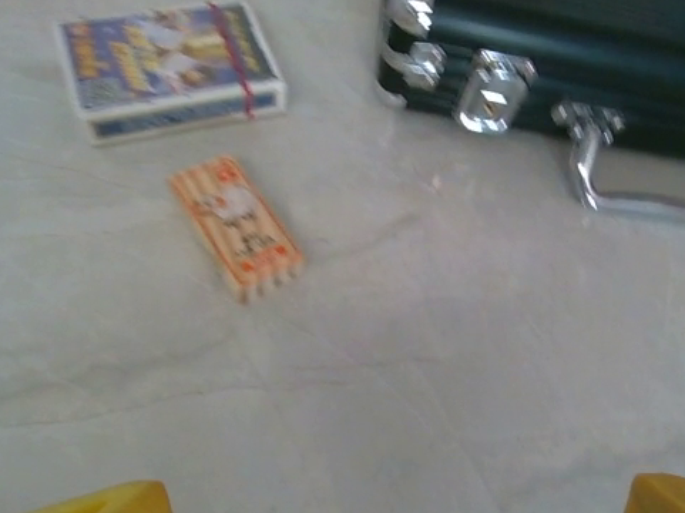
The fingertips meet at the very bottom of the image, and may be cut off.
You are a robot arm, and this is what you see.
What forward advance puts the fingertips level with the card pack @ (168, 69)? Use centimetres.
19.6 centimetres

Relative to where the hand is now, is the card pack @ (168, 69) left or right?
left

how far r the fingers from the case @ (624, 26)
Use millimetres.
234 millimetres

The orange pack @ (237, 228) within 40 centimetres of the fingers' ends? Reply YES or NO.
YES

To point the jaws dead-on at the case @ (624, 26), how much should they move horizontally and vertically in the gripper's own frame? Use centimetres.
right by 9.9 centimetres, then up by 7.2 centimetres

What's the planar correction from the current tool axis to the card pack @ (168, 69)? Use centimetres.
left by 10.0 centimetres, then up by 5.5 centimetres

